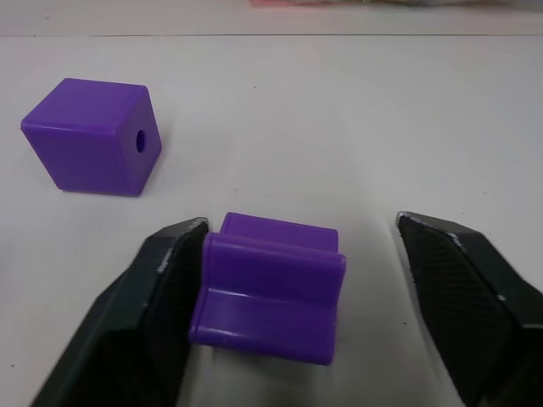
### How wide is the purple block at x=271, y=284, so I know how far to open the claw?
31 millimeters

